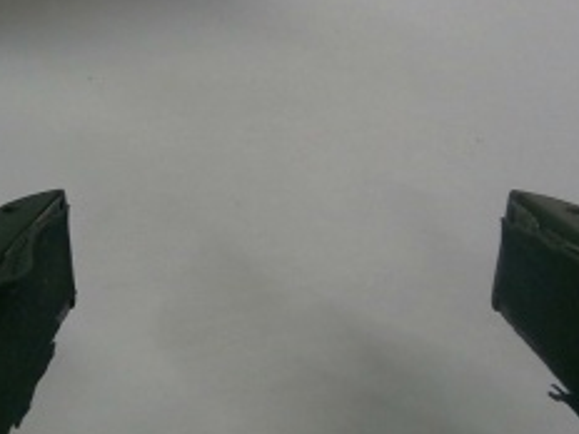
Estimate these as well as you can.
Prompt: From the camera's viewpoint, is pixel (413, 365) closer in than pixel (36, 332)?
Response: no

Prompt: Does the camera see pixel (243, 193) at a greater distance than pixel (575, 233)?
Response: yes

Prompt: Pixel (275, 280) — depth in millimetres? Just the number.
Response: 133

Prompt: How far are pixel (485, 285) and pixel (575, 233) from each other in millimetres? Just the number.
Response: 63

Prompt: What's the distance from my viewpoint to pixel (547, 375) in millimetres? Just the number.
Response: 132

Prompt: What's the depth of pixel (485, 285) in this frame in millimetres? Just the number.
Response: 140

